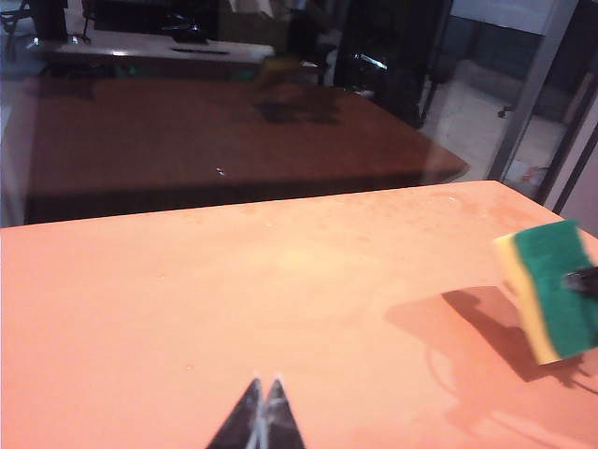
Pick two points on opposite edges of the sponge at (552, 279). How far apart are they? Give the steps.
Actual span ≈ 9.9 cm
Endpoints: (536, 226), (577, 356)
Apparent span = √((577 - 536)² + (356 - 226)²) = 136 px
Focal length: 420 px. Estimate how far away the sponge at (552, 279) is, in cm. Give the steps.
Distance from the camera = focal length · actual span / apparent span = 420 · 9.9 / 136 = 30.6 cm
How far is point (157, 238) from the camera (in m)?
0.437
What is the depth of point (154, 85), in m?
0.879
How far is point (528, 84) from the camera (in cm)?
76.2
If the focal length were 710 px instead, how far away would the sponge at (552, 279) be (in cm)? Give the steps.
Distance from the camera = focal length · actual span / apparent span = 710 · 9.9 / 136 = 51.7 cm
